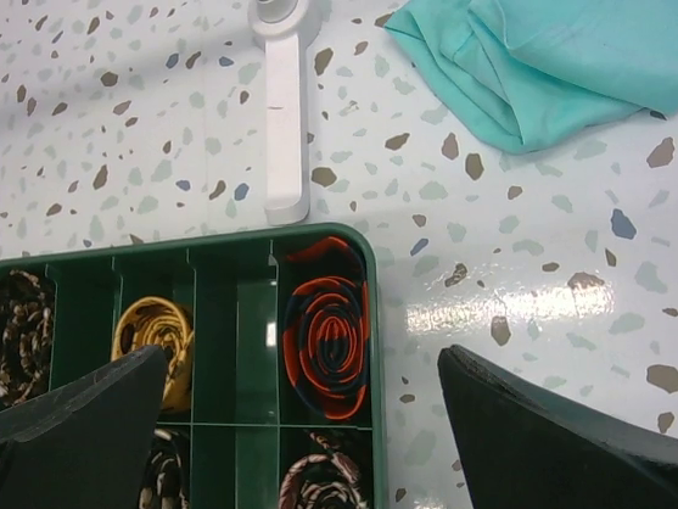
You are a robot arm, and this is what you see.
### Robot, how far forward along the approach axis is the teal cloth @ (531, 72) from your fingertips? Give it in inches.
9.1 in.

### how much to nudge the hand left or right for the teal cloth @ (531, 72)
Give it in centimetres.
15.0 cm right.

